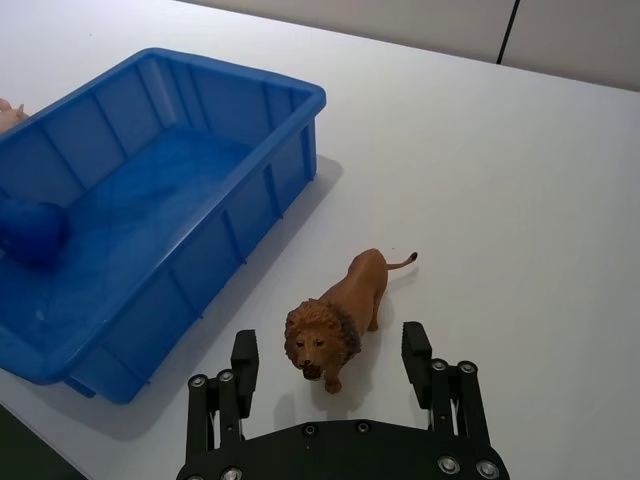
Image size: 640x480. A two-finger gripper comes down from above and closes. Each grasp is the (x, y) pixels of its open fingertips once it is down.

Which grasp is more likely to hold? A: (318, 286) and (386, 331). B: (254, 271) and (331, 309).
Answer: A

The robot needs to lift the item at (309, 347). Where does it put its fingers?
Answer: [[308, 289], [388, 338]]

